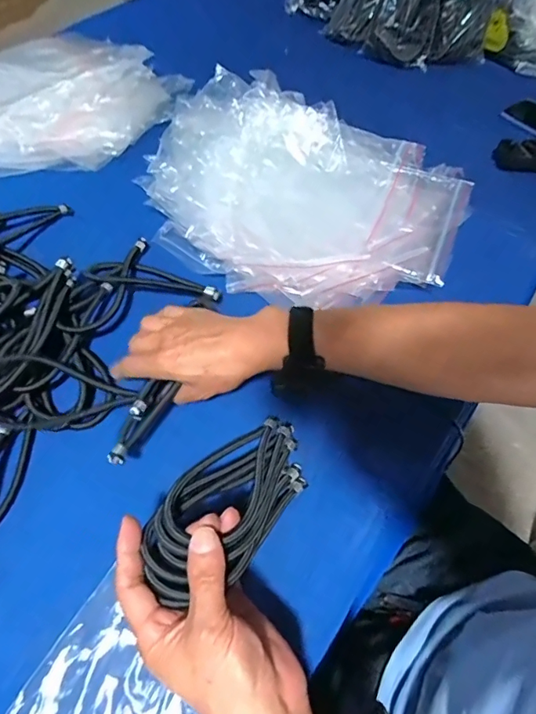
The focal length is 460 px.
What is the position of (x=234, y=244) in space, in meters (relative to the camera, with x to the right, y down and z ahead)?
(-0.039, -0.133, 0.548)

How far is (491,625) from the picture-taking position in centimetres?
40.9

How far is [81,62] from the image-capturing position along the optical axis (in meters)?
0.782

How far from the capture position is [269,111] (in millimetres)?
619

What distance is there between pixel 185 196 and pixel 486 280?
419 mm

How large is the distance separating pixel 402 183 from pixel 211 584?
52.6cm

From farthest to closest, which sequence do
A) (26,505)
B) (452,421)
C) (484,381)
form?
(452,421), (26,505), (484,381)

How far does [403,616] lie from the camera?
48.3 centimetres

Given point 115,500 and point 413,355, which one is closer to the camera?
point 413,355

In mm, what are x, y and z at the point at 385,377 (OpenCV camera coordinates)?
(105, 19, 415)

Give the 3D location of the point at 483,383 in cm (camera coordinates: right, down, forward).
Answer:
(17.5, 2.1, 37.6)

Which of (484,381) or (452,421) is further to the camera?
(452,421)

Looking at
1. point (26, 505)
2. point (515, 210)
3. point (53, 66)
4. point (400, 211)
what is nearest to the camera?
point (26, 505)

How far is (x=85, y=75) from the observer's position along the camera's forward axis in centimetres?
76.0

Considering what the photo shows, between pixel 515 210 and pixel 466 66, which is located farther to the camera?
pixel 466 66

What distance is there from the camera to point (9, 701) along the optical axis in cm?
35.6

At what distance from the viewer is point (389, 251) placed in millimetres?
541

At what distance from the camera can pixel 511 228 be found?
658 mm

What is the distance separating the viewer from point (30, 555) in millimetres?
427

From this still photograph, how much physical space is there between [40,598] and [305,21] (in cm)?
119.8

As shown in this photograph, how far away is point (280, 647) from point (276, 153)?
1.746 ft

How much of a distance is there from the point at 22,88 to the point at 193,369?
2.086 feet
